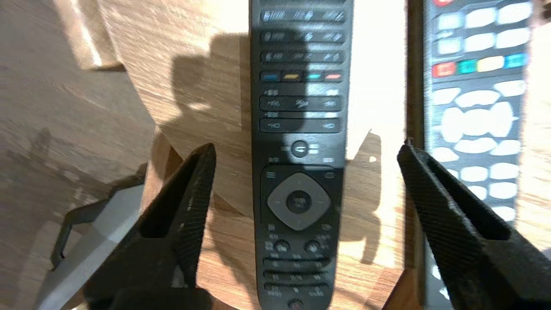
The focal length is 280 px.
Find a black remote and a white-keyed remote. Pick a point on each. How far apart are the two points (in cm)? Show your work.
Black remote: at (299, 172), depth ≈ 13.0 cm
White-keyed remote: at (474, 107), depth ≈ 14.1 cm
Offset in the image plane ≈ 9.7 cm
Depth offset = 14.1 - 13.0 = 1.1 cm
Straight-line distance = √(offset in the image plane² + depth offset²) = √(9.7² + 1.1²) = 9.8 cm
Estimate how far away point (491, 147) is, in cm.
14.5
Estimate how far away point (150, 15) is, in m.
0.150
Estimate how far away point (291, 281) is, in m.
0.150
